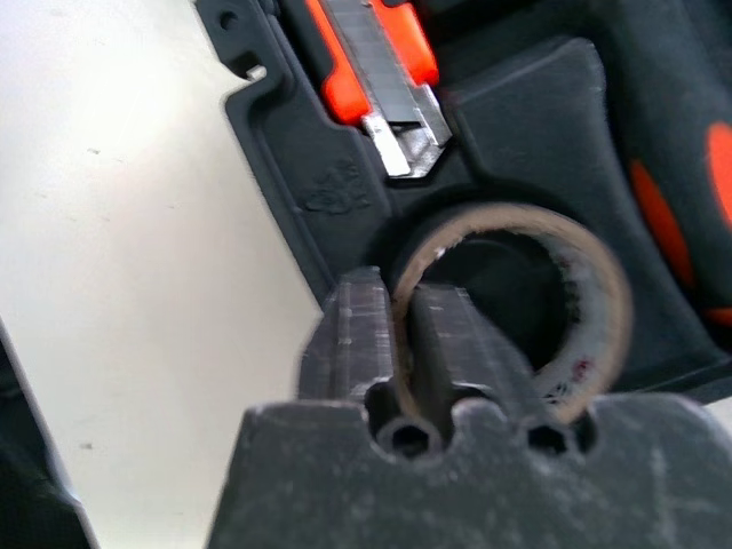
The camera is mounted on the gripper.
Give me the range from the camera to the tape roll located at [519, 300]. 0.106 m
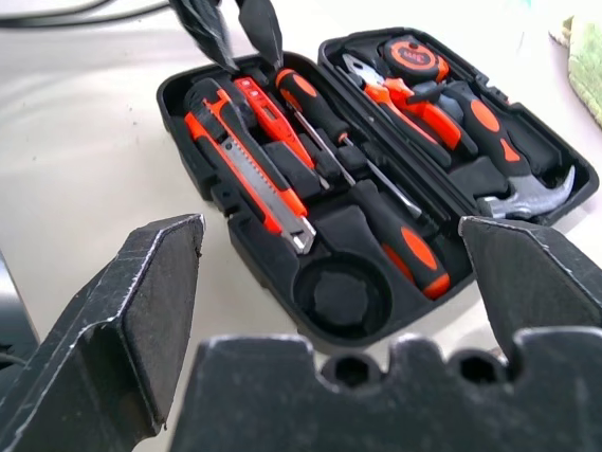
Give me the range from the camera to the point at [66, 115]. 0.309 m
